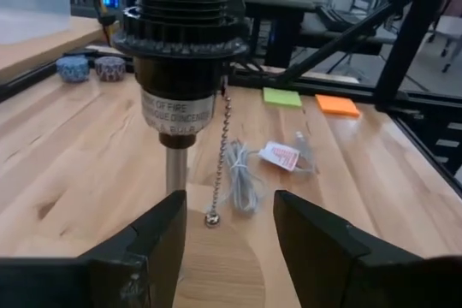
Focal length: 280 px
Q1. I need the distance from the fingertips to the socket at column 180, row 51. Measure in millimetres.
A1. 63

